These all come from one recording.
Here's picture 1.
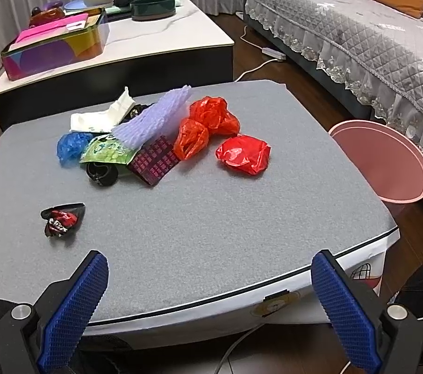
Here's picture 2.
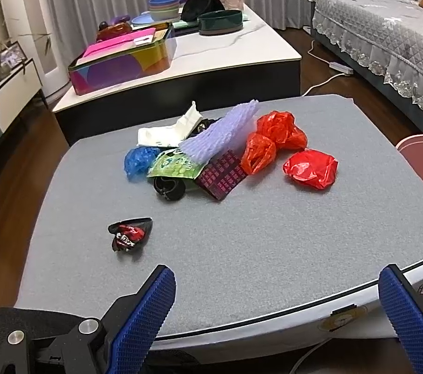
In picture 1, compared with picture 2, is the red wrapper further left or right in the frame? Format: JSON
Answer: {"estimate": "left"}
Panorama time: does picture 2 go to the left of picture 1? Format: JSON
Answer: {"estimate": "yes"}
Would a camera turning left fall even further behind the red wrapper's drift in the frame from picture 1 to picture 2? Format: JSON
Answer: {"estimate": "yes"}
